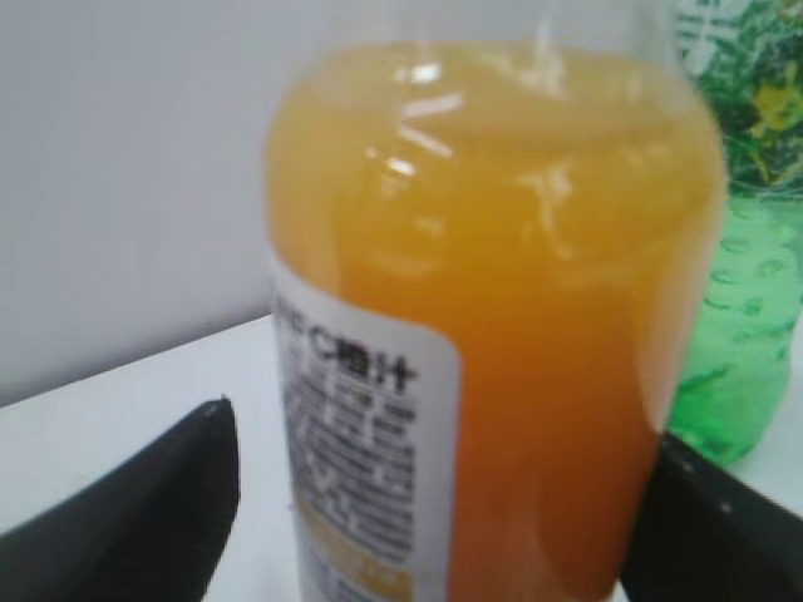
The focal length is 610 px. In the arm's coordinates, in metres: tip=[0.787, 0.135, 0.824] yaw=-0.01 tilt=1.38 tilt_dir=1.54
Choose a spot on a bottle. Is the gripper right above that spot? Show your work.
Bottle: at (743, 44)
Where the gripper would land: (397, 587)
Offset right in the image ≈ 0.065 m
Offset up in the image ≈ 0.057 m
Image right, in the arm's axes = (cos(yaw), sin(yaw)) = (cos(-0.01), sin(-0.01)) = (1.000, -0.010)
Image up, in the arm's axes = (-sin(yaw), cos(yaw)) = (0.010, 1.000)
Move = offset right × image right + offset up × image up = 0.065 × (1.000, -0.010) + 0.057 × (0.010, 1.000) = (0.066, 0.056) m
Goal = tip + move = (0.787, 0.135) + (0.066, 0.056) = (0.853, 0.191) m
Distance to move = √(0.066² + 0.056²) = 0.087 m
Lined up (within 0.02 m)? 0.087 ≥ 0.02, so no
